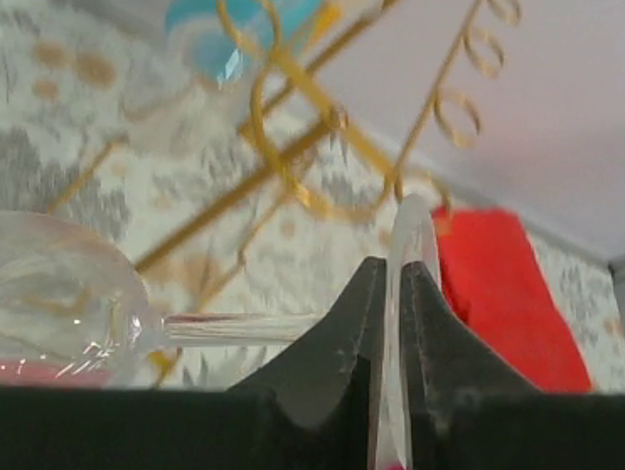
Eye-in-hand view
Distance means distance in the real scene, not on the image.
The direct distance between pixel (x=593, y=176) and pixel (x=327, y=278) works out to 46 cm.
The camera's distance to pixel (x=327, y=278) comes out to 71 cm.
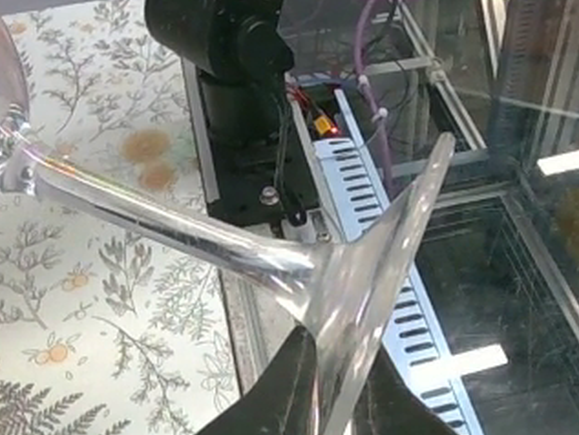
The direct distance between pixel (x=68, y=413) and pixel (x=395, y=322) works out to 21 cm.
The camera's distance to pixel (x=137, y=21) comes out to 71 cm.
